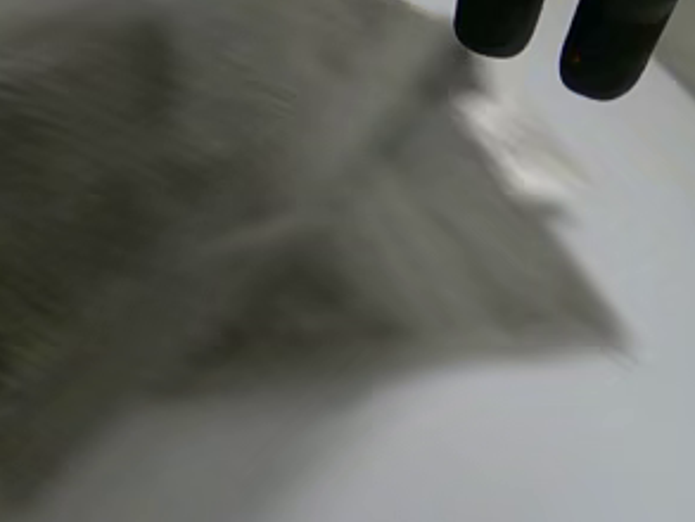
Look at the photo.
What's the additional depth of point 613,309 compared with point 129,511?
around 19 cm
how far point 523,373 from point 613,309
around 8 cm
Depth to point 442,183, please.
around 43 cm
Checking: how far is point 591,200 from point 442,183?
around 10 cm
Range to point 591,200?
around 49 cm
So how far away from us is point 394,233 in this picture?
around 40 cm
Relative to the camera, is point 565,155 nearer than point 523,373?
no
